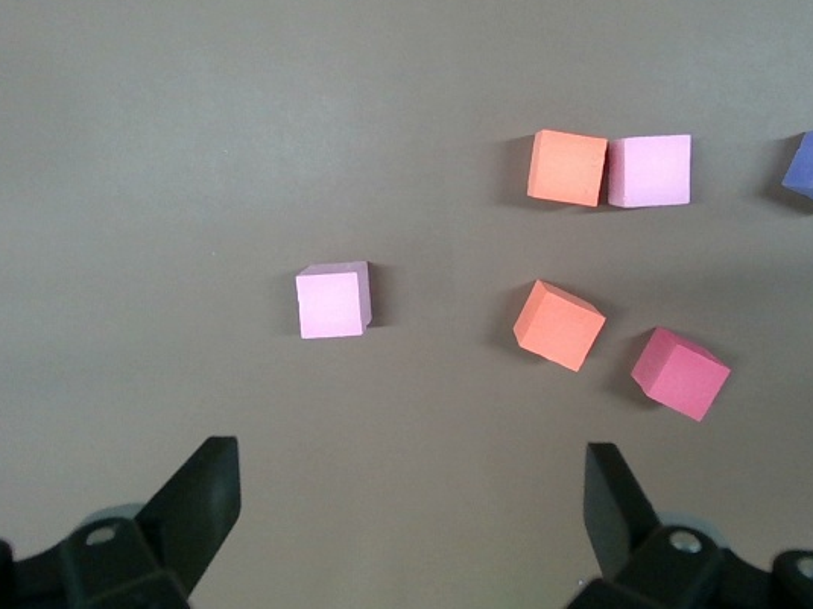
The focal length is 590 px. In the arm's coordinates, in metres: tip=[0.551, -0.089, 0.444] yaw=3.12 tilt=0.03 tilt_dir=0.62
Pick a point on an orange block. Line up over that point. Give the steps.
Orange block: pixel (558, 327)
Spot straight below the gripper: (451, 264)
Gap right in the image ≈ 0.101 m
Gap up in the image ≈ -0.055 m
Image right, in the arm's axes = (cos(yaw), sin(yaw)) = (cos(3.12), sin(3.12)) = (-1.000, 0.022)
Image up, in the arm's axes = (-sin(yaw), cos(yaw)) = (-0.022, -1.000)
Move = gap right × image right + gap up × image up = 0.101 × (-1.000, 0.022) + (-0.055) × (-0.022, -1.000) = (-0.100, 0.057) m
Target = tip + move = (0.551, -0.089) + (-0.100, 0.057) = (0.451, -0.032) m
Distance to move = √((-0.100)² + 0.057²) = 0.115 m
Lined up before the move (within 0.02 m)? 0.115 ≥ 0.02, so no
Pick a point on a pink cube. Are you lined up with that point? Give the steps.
Pink cube: pixel (649, 167)
Spot straight below the gripper: (451, 264)
Gap right in the image ≈ 0.183 m
Gap up in the image ≈ 0.093 m
Image right, in the arm's axes = (cos(yaw), sin(yaw)) = (cos(3.12), sin(3.12)) = (-1.000, 0.022)
Image up, in the arm's axes = (-sin(yaw), cos(yaw)) = (-0.022, -1.000)
Move = gap right × image right + gap up × image up = 0.183 × (-1.000, 0.022) + 0.093 × (-0.022, -1.000) = (-0.185, -0.089) m
Target = tip + move = (0.551, -0.089) + (-0.185, -0.089) = (0.366, -0.178) m
Distance to move = √((-0.185)² + (-0.089)²) = 0.205 m
Lined up (within 0.02 m)? 0.205 ≥ 0.02, so no
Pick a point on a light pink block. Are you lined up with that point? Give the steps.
Light pink block: pixel (332, 290)
Spot straight below the gripper: (451, 264)
Gap right in the image ≈ -0.112 m
Gap up in the image ≈ -0.015 m
Image right, in the arm's axes = (cos(yaw), sin(yaw)) = (cos(3.12), sin(3.12)) = (-1.000, 0.022)
Image up, in the arm's axes = (-sin(yaw), cos(yaw)) = (-0.022, -1.000)
Move = gap right × image right + gap up × image up = -0.112 × (-1.000, 0.022) + (-0.015) × (-0.022, -1.000) = (0.112, 0.013) m
Target = tip + move = (0.551, -0.089) + (0.112, 0.013) = (0.663, -0.076) m
Distance to move = √(0.112² + 0.013²) = 0.113 m
Lined up (within 0.02 m)? 0.113 ≥ 0.02, so no
